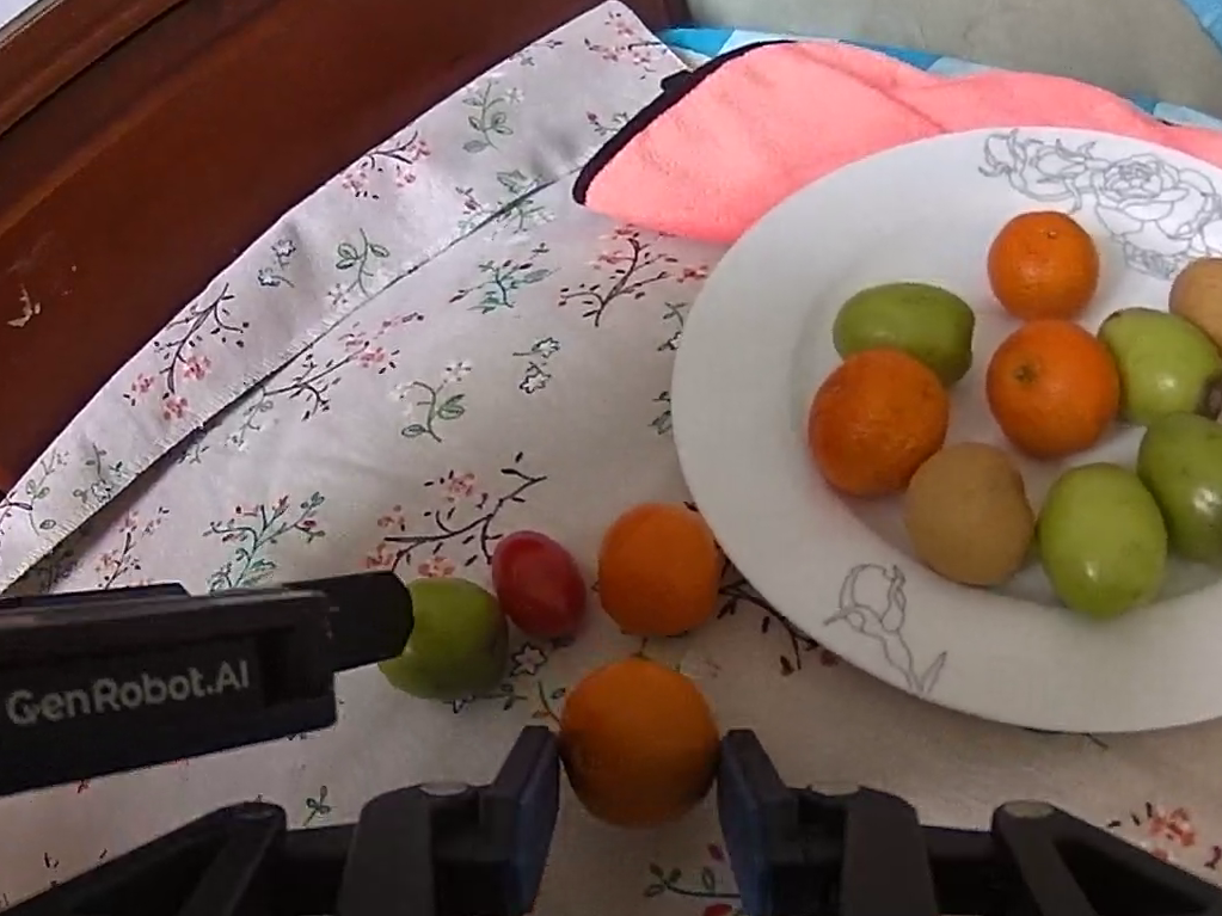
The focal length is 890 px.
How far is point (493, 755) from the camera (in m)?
0.203
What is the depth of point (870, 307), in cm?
20.9
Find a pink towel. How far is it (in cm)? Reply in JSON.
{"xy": [761, 122], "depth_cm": 29.5}
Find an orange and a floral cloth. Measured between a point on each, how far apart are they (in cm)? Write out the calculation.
Orange: pixel (880, 413), depth ≈ 18.8 cm
Floral cloth: pixel (436, 364), depth ≈ 29.9 cm
Gap across the image ≈ 12.6 cm
Depth gap = 29.9 - 18.8 = 11.1 cm
Straight-line distance = √(gap across the image² + depth gap²) = √(12.6² + 11.1²) = 16.8 cm
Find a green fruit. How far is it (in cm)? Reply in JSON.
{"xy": [1099, 527], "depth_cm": 15.8}
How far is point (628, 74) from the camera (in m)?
0.399
